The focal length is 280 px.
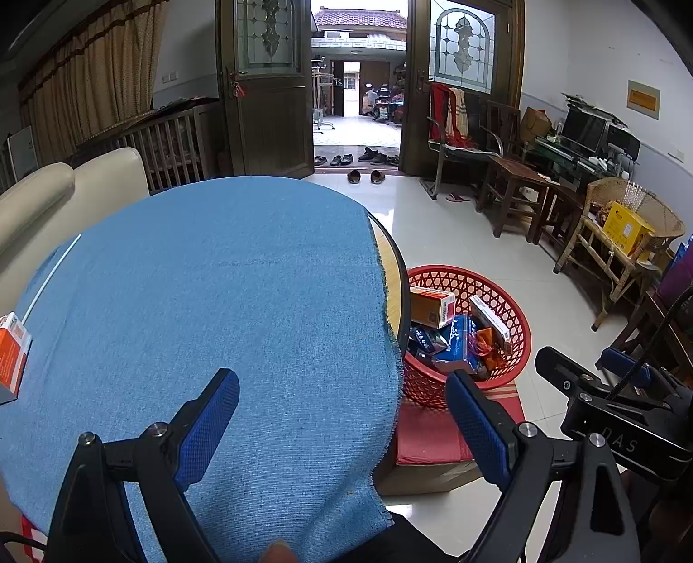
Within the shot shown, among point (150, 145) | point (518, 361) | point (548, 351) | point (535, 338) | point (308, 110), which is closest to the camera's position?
point (548, 351)

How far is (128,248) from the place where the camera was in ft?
1.43

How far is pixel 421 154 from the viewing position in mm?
2433

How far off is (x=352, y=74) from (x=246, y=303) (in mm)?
6126

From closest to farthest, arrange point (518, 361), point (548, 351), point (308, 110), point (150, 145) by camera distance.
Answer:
point (548, 351)
point (518, 361)
point (150, 145)
point (308, 110)

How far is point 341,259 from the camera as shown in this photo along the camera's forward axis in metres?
0.40

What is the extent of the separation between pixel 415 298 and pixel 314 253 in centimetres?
16.4

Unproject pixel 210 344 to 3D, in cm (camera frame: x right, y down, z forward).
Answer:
(-15.0, 6.8, 27.4)

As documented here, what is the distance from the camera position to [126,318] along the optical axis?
0.29 metres

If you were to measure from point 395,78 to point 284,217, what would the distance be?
5457mm

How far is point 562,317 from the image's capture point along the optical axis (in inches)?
45.66

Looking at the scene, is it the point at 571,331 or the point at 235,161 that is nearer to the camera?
the point at 571,331

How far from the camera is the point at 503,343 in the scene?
0.36 m

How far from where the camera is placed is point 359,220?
49.9 cm

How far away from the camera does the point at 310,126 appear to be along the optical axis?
2.27m

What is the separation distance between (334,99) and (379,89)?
942 millimetres

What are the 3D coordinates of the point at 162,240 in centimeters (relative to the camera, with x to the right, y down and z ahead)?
(-35.7, -8.4, 45.2)

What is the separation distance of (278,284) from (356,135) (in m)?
4.45

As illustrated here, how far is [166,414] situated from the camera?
20.3cm

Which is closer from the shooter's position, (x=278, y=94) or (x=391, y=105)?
(x=278, y=94)

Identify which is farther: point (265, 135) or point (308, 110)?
point (308, 110)

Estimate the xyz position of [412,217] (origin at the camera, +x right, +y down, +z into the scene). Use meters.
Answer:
(0.467, -0.454, 1.889)

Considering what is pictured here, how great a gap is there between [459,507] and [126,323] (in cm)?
90.3
